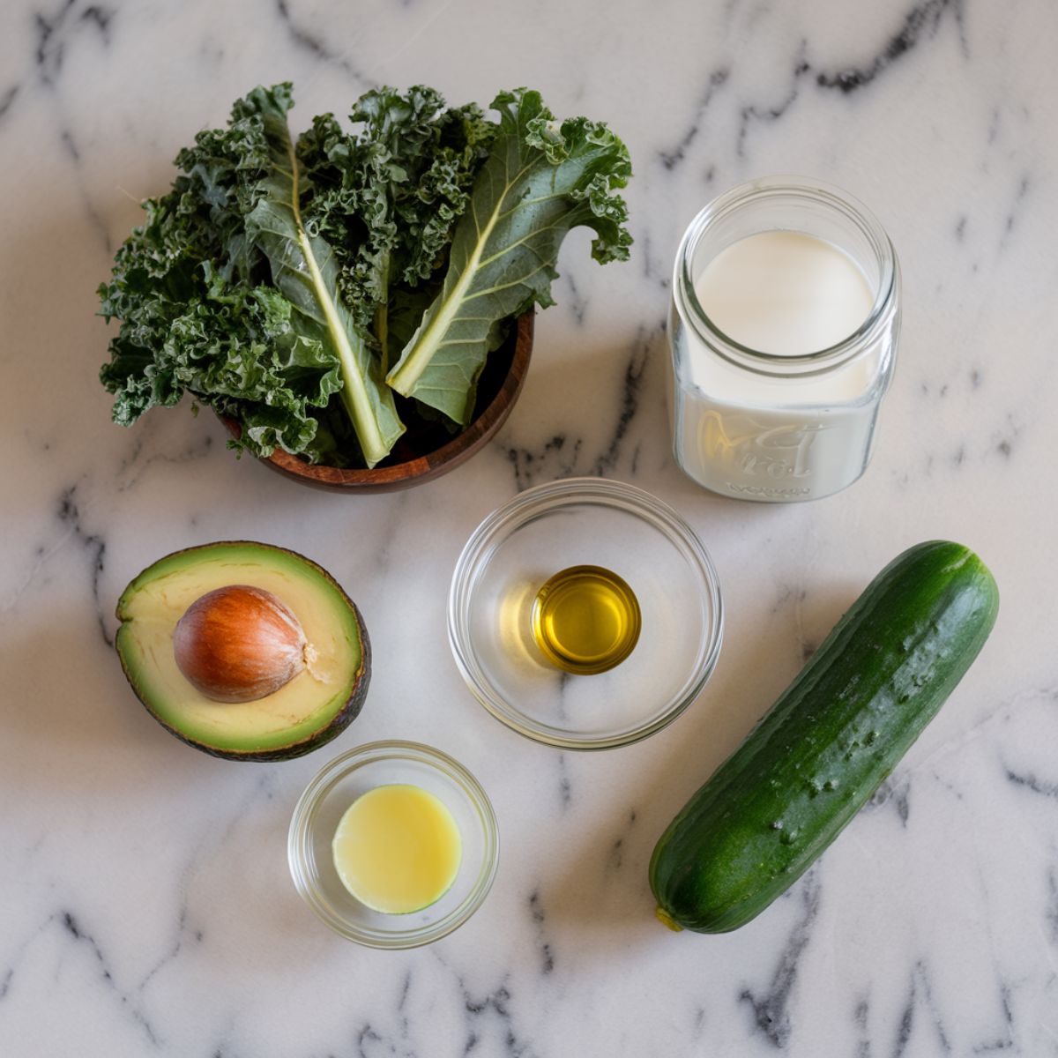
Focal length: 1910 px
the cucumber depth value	761 mm
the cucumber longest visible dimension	192 mm
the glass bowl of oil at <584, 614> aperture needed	115 mm
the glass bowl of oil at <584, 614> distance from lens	818 mm
